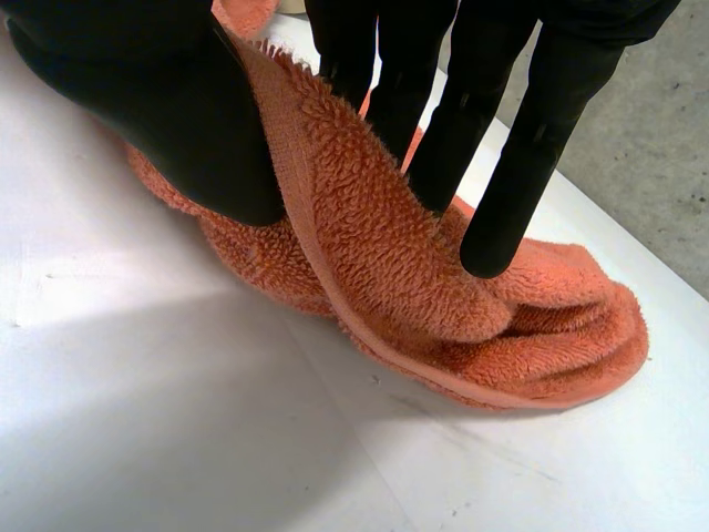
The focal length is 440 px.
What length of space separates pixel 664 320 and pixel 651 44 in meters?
0.331

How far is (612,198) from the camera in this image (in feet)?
1.837

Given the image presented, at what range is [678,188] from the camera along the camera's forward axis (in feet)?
1.678

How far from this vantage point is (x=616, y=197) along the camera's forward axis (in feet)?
1.827

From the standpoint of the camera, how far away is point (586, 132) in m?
0.570

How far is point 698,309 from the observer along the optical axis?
0.473 metres

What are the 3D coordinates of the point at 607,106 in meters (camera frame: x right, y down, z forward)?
(0.327, -0.198, 0.550)

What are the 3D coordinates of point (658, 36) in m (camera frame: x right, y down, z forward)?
(0.360, -0.264, 0.505)

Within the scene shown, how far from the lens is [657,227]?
0.530 meters

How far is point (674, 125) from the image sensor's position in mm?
506

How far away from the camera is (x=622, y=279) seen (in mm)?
440

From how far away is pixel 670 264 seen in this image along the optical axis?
1.724 feet

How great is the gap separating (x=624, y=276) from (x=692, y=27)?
29.7 cm

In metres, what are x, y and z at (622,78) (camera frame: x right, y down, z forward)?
(0.336, -0.228, 0.534)
